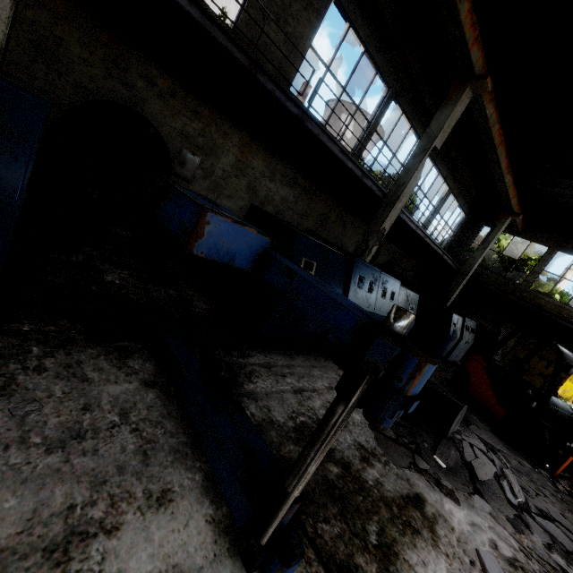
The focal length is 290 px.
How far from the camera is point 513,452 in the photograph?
5828mm

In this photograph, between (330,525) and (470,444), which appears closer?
(330,525)

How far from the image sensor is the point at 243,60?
5.21 meters

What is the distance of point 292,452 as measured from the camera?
2727 mm

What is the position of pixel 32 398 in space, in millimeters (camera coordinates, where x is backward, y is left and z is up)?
(-1932, 1711, -758)

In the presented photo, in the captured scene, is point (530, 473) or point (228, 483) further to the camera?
point (530, 473)

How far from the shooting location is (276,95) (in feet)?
19.2

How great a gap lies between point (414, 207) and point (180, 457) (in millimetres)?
33133

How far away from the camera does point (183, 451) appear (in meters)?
2.17

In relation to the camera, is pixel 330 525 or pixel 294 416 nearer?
pixel 330 525

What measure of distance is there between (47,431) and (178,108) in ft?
24.7

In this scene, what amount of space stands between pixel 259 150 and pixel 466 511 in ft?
29.9

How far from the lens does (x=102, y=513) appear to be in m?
1.59

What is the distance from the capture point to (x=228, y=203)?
9.02 metres

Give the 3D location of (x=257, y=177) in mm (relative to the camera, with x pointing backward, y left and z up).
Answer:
(-9133, 928, 3468)

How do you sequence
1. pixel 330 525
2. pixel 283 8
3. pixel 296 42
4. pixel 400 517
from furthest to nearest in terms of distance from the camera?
1. pixel 296 42
2. pixel 283 8
3. pixel 400 517
4. pixel 330 525

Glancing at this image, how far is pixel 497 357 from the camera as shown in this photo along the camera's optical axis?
13.2 m

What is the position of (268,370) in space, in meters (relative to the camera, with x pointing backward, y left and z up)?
(-3.85, 0.25, -1.12)

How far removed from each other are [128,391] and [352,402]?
1.96 m

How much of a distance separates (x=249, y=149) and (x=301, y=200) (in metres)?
2.76

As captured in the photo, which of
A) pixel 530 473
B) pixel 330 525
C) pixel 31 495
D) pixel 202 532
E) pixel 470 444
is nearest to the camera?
pixel 31 495

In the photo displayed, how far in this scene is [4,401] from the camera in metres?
1.85

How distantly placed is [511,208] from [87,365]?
1898 centimetres
